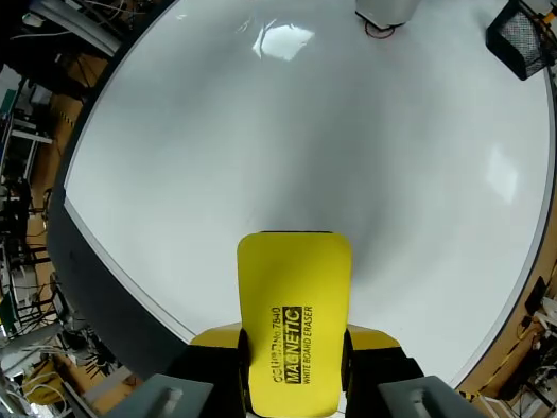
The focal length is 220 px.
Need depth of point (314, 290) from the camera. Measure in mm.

82 mm.

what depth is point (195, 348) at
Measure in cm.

It's 7.2 cm away.

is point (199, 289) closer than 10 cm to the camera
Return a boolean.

false

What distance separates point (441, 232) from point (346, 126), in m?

~0.112 m

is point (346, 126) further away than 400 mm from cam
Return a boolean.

false

